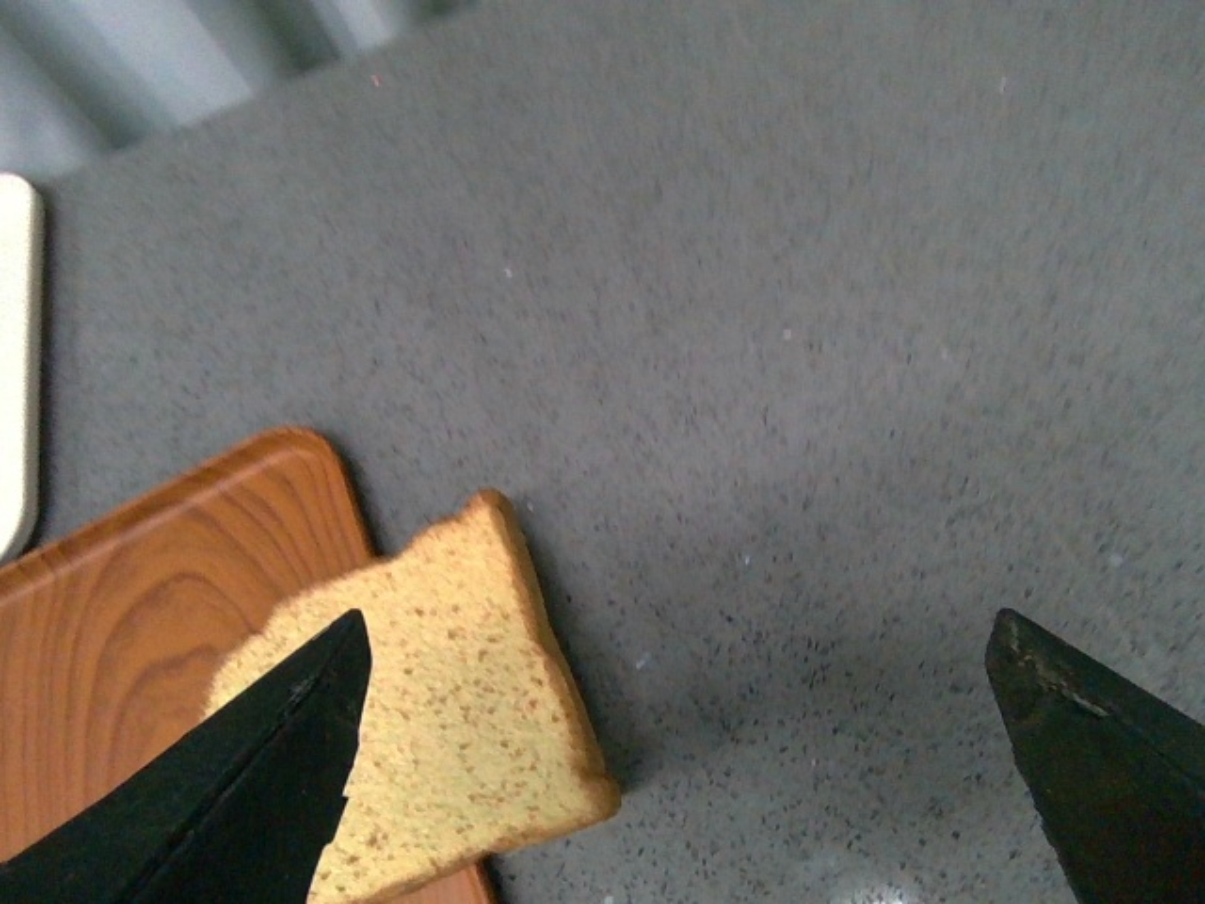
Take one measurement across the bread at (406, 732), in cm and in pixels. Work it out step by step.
True size ≈ 10.5 cm
Edge pixels: (347, 576), (457, 867)
Size in pixels = √((457 − 347)² + (867 − 576)²) = 311 px
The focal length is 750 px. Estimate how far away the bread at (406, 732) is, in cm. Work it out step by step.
Depth = focal length × true size / size in pixels = 750 × 10.5 / 311 = 25.3 cm
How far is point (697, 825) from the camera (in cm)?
25.0
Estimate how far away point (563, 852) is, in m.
0.255
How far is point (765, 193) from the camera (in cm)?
34.7
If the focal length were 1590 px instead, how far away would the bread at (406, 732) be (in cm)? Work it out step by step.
Depth = focal length × true size / size in pixels = 1590 × 10.5 / 311 = 53.7 cm
